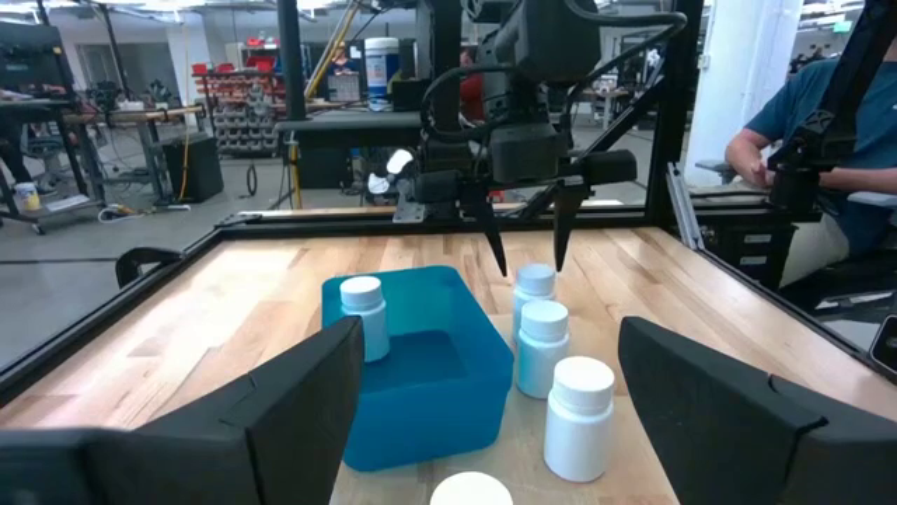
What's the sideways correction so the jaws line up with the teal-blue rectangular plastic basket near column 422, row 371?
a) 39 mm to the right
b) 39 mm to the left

b)

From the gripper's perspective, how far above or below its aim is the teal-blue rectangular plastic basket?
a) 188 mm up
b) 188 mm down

b)

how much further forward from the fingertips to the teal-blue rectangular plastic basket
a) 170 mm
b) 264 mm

b)

